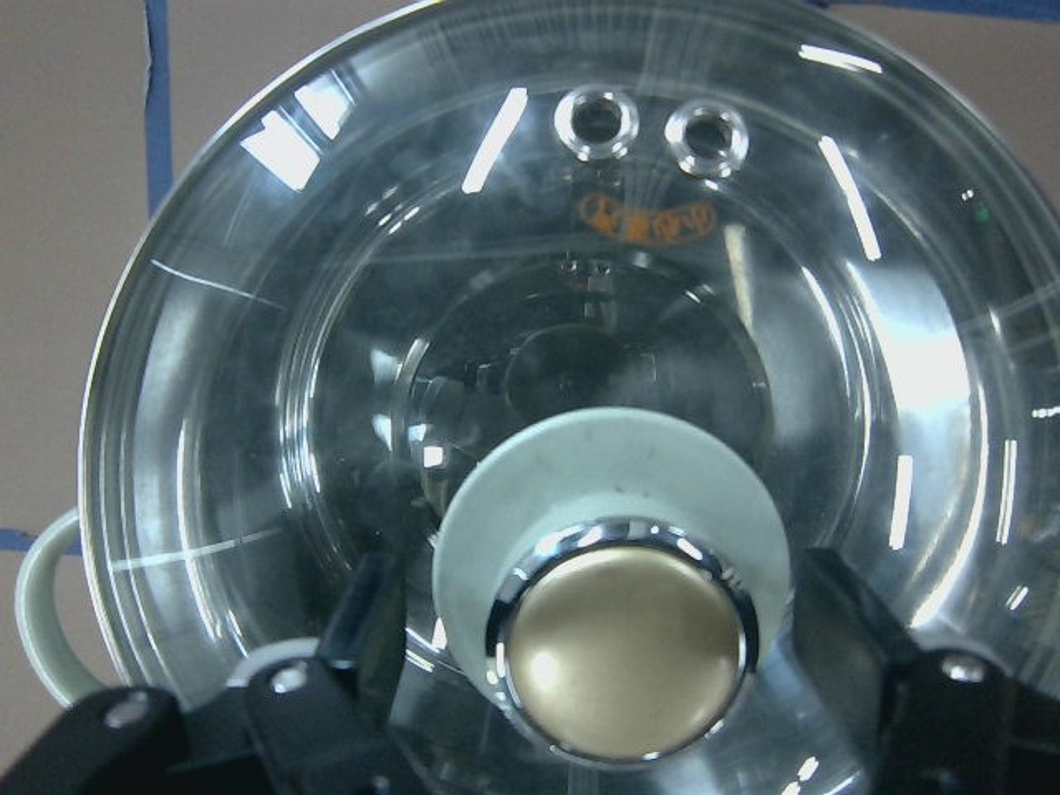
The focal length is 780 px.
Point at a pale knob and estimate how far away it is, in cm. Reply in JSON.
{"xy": [626, 640], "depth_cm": 12.0}
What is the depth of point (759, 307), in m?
0.151
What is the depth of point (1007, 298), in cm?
17.6
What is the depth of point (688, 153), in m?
0.138
